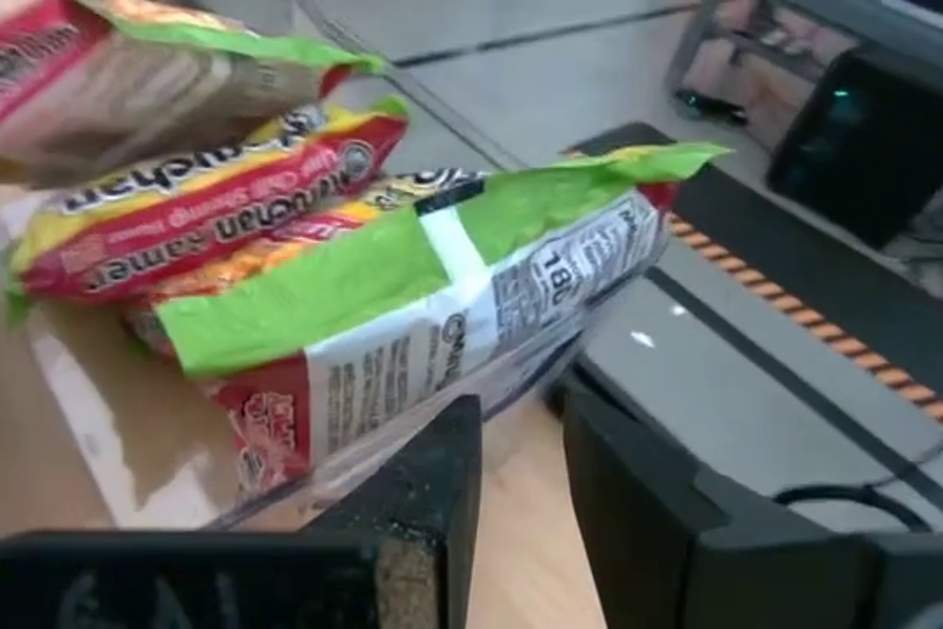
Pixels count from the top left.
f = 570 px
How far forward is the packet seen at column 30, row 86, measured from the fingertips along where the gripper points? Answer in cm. 10.4 centimetres
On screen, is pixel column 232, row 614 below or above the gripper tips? below
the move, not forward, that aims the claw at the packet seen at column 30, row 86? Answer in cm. left: 15.5 centimetres, then up: 6.2 centimetres
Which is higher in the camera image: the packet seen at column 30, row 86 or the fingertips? the packet seen at column 30, row 86
